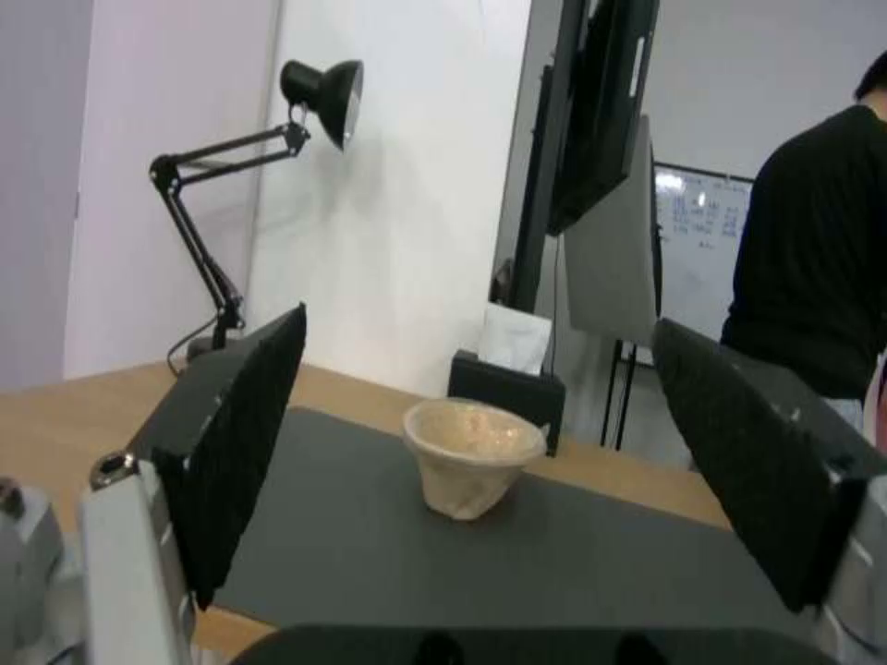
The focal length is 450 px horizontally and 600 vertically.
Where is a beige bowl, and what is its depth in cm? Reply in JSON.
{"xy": [479, 460], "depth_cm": 42.6}
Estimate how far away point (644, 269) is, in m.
1.809
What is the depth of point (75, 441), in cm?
44.9
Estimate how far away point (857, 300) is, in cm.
114.3
